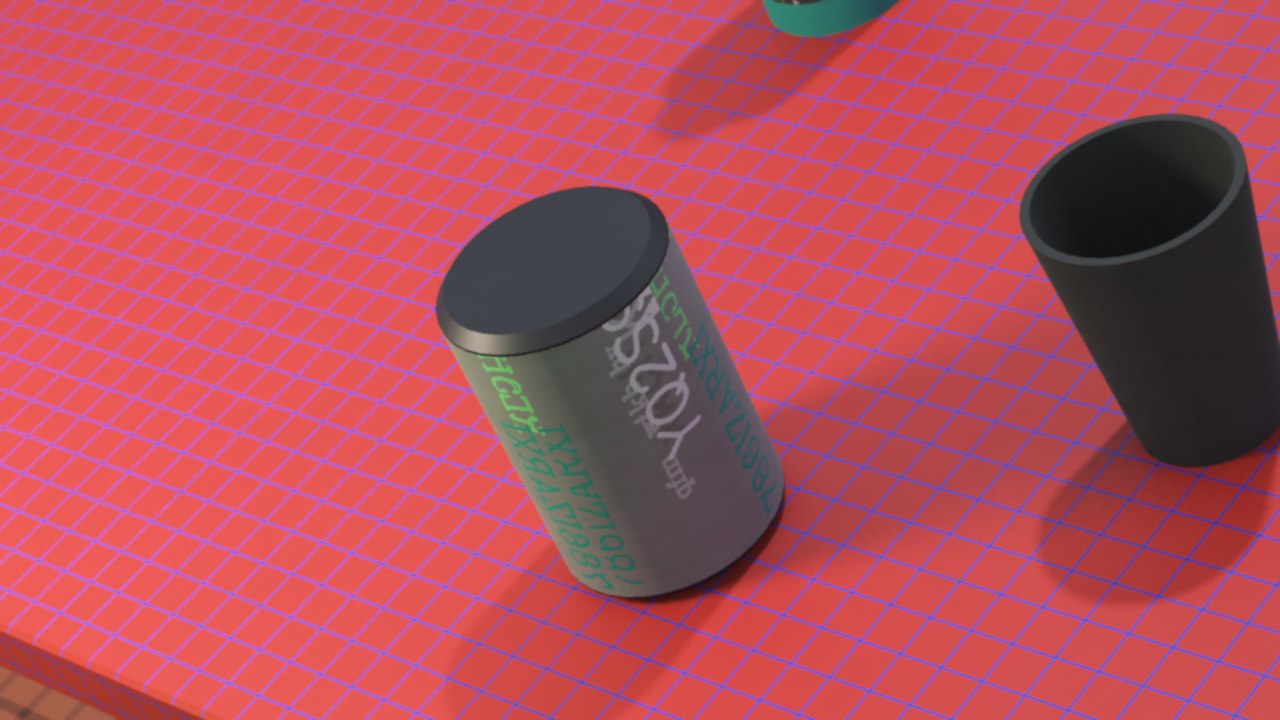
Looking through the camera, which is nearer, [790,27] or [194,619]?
[194,619]

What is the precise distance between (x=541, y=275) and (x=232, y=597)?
194 mm

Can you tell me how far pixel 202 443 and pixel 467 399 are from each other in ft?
0.34

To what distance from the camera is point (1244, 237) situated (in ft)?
3.03

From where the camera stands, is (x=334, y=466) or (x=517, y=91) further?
(x=517, y=91)

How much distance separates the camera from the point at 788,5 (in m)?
1.21

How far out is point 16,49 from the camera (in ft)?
4.75

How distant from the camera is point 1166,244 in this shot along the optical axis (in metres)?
0.91

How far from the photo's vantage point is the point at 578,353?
0.95m

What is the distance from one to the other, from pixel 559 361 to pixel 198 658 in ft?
0.65

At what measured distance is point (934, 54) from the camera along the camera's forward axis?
118.2 cm

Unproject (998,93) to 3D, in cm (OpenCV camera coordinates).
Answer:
(12.4, -9.2, 114.9)

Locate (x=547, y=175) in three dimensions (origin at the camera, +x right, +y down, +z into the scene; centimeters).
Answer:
(-3.4, -6.8, 121.6)

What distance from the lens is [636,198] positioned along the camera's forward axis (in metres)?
0.98

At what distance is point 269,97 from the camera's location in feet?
4.38

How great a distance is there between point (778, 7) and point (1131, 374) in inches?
12.48

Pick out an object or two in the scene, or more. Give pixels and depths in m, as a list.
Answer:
- can [612,391]: 0.961 m
